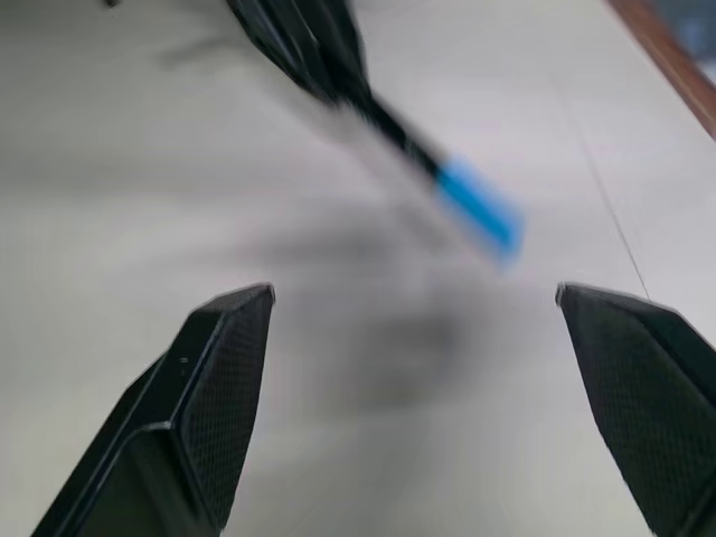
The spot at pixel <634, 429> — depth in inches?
~2.9 inches.
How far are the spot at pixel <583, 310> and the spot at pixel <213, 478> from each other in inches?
~3.1 inches.
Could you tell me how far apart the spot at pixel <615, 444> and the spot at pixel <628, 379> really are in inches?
~0.5 inches.
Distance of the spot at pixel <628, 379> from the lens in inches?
~3.0 inches.
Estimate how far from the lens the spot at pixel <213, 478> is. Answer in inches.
~2.6 inches.
